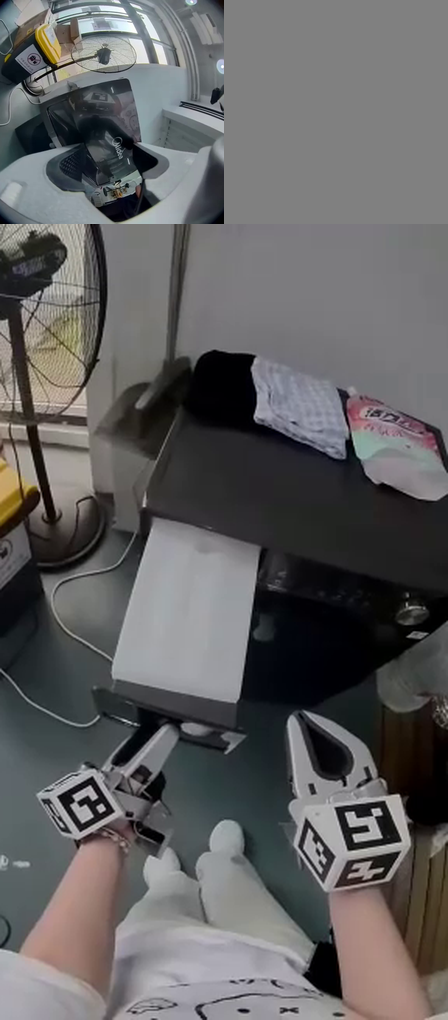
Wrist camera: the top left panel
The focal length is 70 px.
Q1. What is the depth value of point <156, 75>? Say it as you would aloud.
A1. One hundred twenty-four centimetres

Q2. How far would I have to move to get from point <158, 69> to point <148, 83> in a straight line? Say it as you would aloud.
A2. Fifty-two centimetres

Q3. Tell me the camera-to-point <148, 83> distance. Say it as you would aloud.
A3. One hundred twenty-three centimetres

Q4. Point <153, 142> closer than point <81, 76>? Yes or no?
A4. No

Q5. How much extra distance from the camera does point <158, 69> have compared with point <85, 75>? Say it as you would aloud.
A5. Thirty-two centimetres

